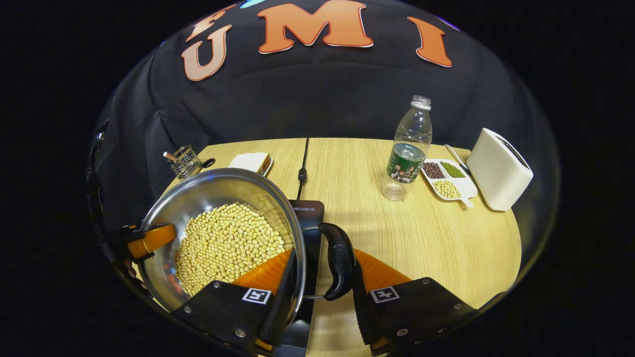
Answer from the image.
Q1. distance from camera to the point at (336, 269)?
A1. I'd say 4.1 in.

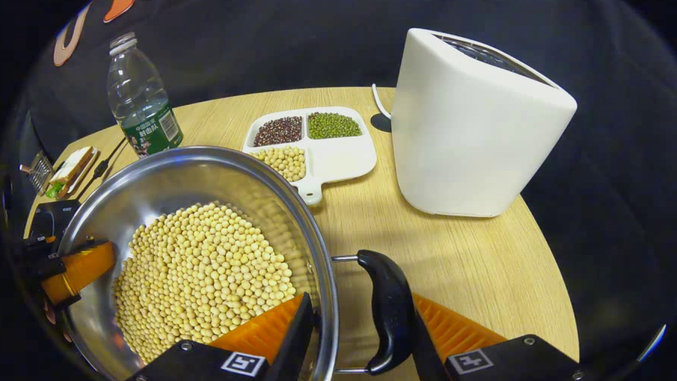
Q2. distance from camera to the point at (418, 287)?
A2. I'd say 6.8 in.

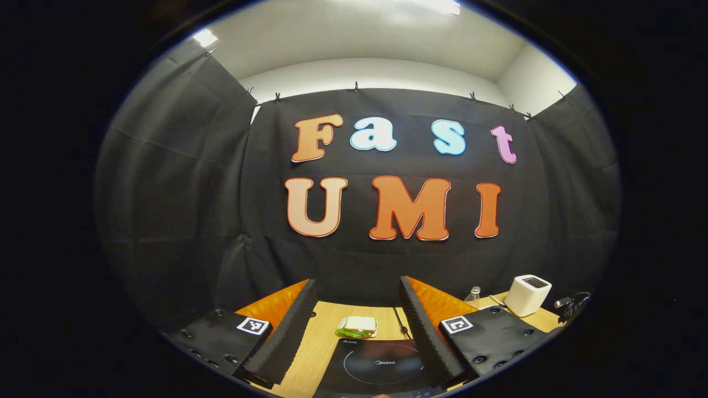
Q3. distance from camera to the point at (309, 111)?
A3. I'd say 37.3 in.

